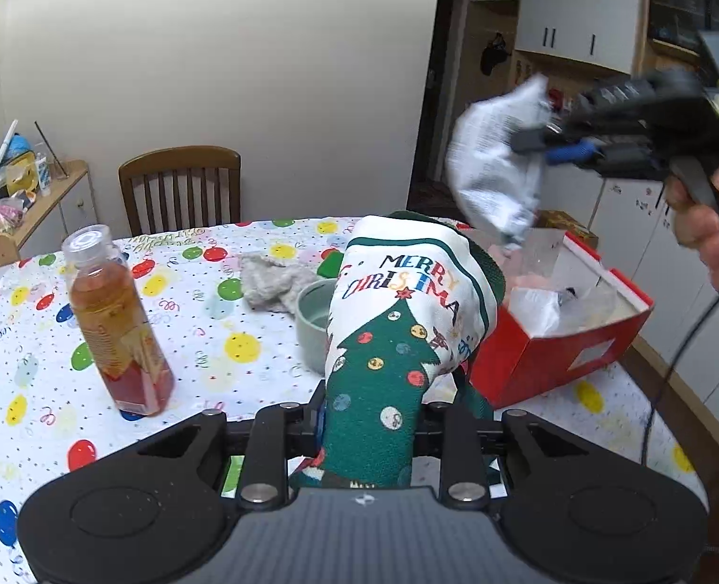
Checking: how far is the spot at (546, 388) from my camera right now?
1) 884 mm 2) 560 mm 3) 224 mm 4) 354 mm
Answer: 4
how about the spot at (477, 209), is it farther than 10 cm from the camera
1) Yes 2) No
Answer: 1
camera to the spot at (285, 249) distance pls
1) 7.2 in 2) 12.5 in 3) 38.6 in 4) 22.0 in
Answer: 4
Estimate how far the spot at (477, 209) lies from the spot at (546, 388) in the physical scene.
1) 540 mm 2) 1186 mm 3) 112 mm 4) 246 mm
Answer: 4
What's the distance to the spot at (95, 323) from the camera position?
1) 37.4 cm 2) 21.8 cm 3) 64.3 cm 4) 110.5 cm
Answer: 2
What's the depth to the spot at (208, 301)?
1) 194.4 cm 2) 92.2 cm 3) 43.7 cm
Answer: 3
